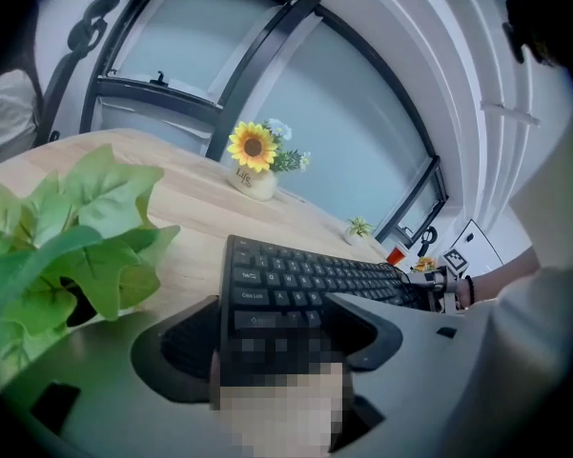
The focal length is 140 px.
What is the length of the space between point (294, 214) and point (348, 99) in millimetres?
891

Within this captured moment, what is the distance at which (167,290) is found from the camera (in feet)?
0.290

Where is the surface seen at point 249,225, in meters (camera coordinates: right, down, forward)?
(-0.061, -0.006, 0.230)

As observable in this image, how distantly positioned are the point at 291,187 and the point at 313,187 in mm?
159

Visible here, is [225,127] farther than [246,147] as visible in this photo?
Yes

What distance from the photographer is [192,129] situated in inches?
22.37

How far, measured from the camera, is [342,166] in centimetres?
92.5

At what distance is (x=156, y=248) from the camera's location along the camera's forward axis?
0.180ft

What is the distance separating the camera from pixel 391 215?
51.14 inches

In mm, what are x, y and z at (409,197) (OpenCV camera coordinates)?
(1235, -305, 1181)

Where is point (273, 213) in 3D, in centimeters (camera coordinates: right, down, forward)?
(-3.0, -3.4, 31.8)

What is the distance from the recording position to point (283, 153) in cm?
27.7

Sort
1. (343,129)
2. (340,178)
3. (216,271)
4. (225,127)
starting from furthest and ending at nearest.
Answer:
1. (340,178)
2. (343,129)
3. (225,127)
4. (216,271)

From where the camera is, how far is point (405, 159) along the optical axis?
99.8 centimetres

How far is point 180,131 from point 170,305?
2.930 ft

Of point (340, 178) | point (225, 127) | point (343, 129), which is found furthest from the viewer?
point (340, 178)

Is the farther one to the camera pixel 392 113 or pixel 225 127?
pixel 392 113

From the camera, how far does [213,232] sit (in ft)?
0.559

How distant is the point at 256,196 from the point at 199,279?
24.4 cm

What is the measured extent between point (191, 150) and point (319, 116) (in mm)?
771

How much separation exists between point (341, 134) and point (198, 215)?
0.983m

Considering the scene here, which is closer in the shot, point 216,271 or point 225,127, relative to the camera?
point 216,271

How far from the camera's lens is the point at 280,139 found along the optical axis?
259mm
